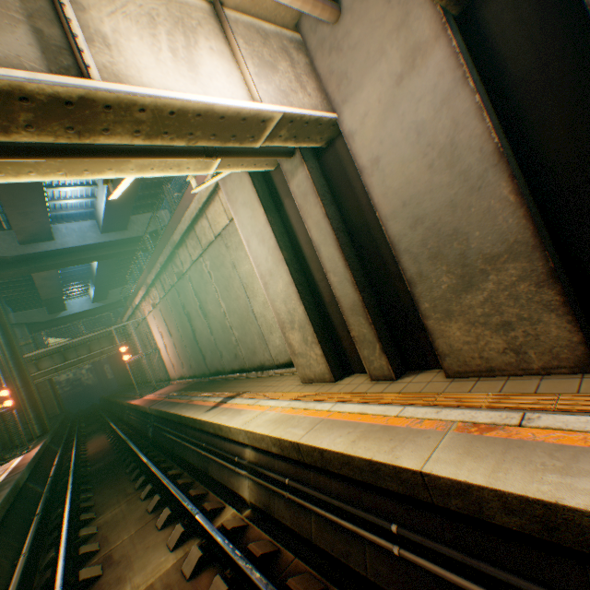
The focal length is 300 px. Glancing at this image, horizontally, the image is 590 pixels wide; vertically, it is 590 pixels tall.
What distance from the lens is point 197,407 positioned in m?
9.36

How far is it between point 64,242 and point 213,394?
880 inches

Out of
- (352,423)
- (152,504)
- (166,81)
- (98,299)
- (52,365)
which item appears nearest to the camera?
(166,81)

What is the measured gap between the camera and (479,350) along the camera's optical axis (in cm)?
385

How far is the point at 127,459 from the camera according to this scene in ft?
35.8

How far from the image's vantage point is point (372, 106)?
3947 millimetres

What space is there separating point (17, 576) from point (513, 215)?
10.4 metres

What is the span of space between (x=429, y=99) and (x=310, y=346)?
4712 mm

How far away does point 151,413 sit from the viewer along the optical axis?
14.2m

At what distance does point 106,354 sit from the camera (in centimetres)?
2873

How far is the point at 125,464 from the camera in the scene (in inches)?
420

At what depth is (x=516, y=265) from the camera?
10.8 ft

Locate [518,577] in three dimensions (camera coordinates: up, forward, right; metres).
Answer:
(-2.09, 2.18, 1.65)

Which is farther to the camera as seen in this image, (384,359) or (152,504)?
(152,504)

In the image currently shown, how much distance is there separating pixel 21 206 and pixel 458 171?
2438 centimetres

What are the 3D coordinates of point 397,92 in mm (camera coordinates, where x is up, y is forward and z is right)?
(2519, 3672, 1279)

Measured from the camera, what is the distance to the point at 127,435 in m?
14.9

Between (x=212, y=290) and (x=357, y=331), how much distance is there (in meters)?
7.42

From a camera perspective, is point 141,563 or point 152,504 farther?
point 152,504

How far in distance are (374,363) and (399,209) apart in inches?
105

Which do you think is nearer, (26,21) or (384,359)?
(26,21)

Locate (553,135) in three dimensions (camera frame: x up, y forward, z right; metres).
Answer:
(1.64, 3.03, 2.66)

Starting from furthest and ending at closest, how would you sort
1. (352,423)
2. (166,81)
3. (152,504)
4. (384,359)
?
(152,504) → (384,359) → (352,423) → (166,81)
